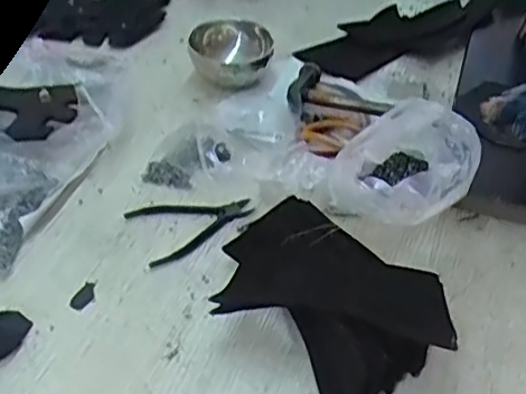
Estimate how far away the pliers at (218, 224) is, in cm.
77.3
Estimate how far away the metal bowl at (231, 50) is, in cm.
95.7
